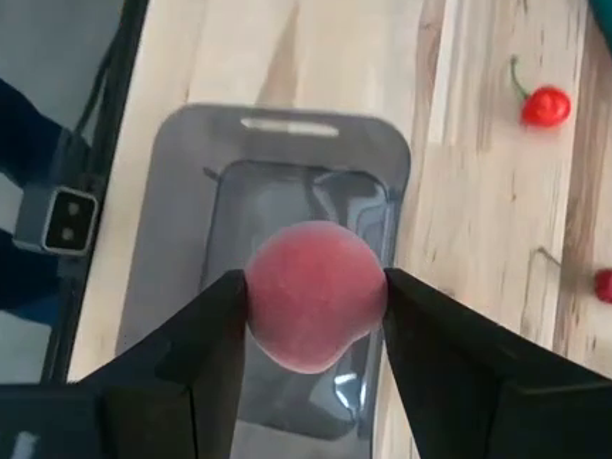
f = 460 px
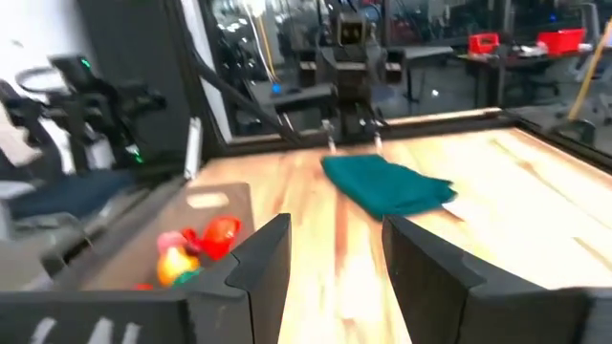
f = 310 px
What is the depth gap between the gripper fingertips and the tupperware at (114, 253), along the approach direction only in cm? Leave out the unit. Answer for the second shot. 19.4
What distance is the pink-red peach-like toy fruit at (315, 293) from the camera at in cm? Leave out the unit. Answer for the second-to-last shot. 9.9
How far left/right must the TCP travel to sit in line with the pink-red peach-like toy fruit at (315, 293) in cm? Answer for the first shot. left by 0.2
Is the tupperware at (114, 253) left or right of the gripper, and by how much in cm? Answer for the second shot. left by 23.3
